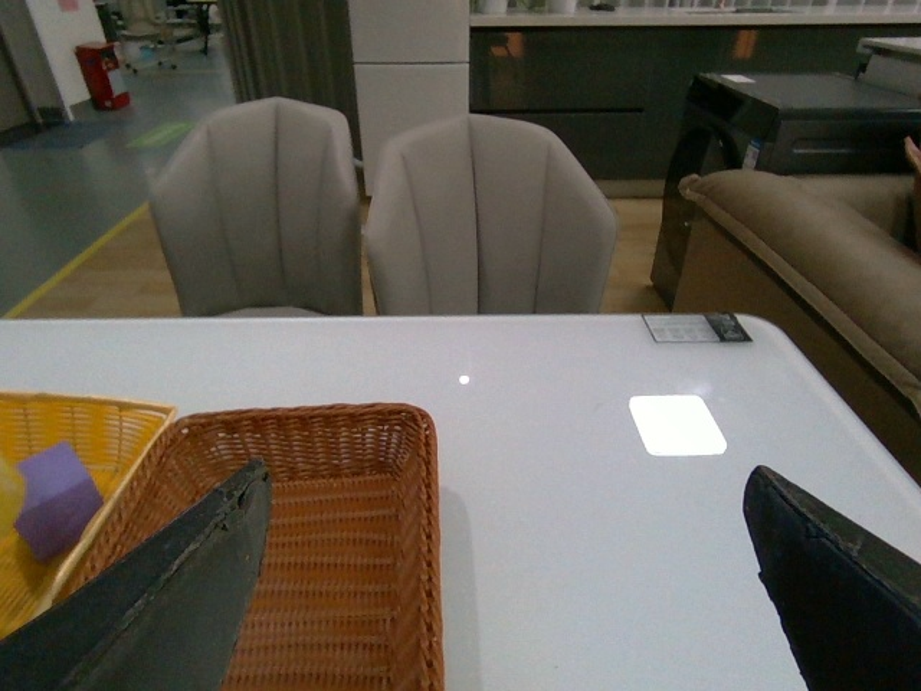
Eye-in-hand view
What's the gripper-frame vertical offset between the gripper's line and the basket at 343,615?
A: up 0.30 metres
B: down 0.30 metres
B: down 0.30 metres
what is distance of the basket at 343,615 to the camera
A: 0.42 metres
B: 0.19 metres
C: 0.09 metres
A: 0.42 metres
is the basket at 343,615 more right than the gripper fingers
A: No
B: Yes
A: No
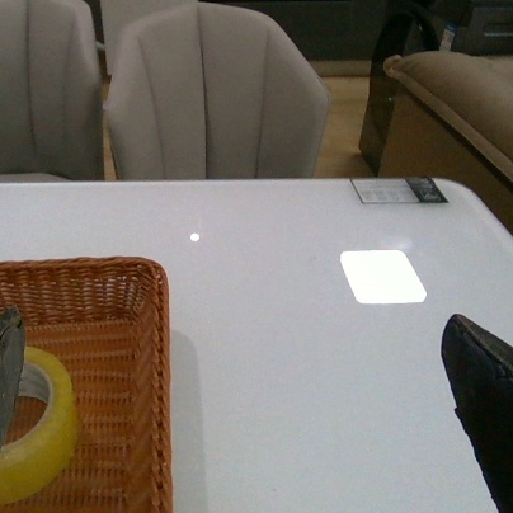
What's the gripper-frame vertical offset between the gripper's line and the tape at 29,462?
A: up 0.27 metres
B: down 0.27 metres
B: down 0.27 metres
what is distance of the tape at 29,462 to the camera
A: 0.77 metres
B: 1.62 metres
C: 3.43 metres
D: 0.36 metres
D: 0.36 metres
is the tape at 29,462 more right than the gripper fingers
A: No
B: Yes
A: No
